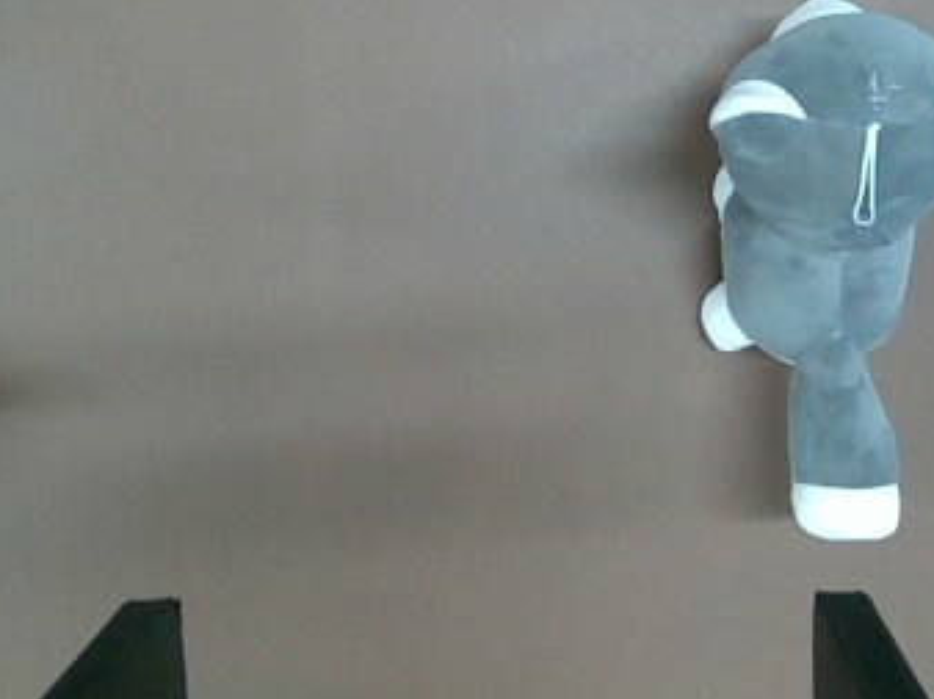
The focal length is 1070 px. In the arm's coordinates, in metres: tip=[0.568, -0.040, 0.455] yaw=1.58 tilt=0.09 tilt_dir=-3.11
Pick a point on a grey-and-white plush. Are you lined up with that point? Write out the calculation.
Grey-and-white plush: pixel (849, 120)
Where the gripper would land: (546, 303)
Offset right in the picture: about 0.135 m
Offset up in the picture: about 0.095 m
Picture right, in the arm's axes = (cos(yaw), sin(yaw)) = (cos(1.58), sin(1.58)) = (-0.009, 1.000)
Picture up, in the arm's axes = (-sin(yaw), cos(yaw)) = (-1.000, -0.009)
Move = offset right * picture right + offset up * picture up = 0.135 * (-0.009, 1.000) + 0.095 * (-1.000, -0.009) = (-0.096, 0.134) m
New position = tip + move = (0.568, -0.040) + (-0.096, 0.134) = (0.472, 0.094) m
Distance to move = sqrt((-0.096)^2 + 0.134^2) = 0.165 m
Lined up (within 0.02 m)? 0.165 >= 0.02, so no
